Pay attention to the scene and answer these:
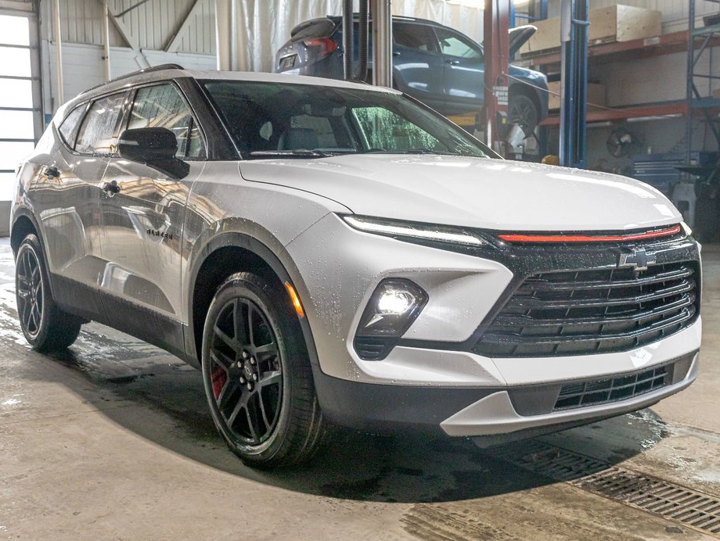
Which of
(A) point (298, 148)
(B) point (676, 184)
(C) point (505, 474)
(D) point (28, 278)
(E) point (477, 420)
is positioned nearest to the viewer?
(E) point (477, 420)

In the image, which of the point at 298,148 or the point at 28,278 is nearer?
the point at 298,148

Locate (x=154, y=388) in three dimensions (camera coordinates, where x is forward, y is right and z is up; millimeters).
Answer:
(4141, -1024, -591)

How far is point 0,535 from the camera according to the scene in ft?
7.79

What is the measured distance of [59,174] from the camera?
435 centimetres

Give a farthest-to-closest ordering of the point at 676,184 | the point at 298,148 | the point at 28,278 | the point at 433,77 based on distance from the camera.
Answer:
1. the point at 676,184
2. the point at 433,77
3. the point at 28,278
4. the point at 298,148

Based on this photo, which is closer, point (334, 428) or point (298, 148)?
point (334, 428)

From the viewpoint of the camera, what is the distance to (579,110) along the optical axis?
9374mm

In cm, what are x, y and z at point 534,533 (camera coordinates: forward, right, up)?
(238, 50, -76)

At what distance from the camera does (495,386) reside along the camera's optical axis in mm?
2362

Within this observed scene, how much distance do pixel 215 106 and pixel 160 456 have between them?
4.53 ft

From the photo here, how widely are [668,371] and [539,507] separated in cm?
66

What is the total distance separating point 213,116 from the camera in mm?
3296

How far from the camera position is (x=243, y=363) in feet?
9.50

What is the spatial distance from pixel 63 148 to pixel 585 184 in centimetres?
289

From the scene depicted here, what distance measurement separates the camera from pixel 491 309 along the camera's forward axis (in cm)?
235

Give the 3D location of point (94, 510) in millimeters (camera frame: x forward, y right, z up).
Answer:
(2548, -814, -738)

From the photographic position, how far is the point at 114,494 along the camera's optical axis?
268 centimetres

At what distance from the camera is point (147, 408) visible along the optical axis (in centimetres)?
376

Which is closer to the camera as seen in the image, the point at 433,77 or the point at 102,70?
the point at 433,77

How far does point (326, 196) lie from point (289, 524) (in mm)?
996

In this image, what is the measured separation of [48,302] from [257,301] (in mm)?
2347

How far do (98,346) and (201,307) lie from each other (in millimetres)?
2350
